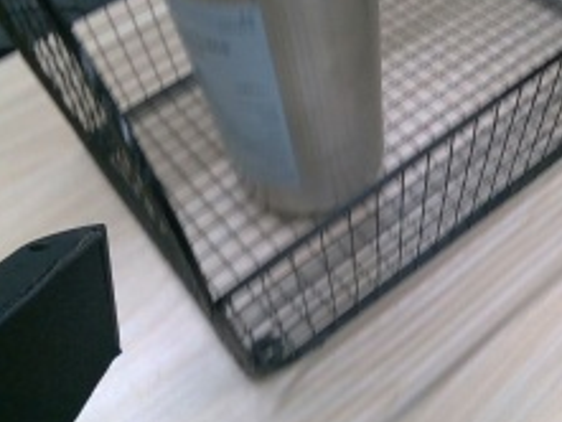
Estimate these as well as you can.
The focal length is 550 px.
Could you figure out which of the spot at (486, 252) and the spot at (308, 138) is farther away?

the spot at (486, 252)

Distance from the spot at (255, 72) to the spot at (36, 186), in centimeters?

20.5 centimeters

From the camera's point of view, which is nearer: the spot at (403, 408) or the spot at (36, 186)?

the spot at (403, 408)

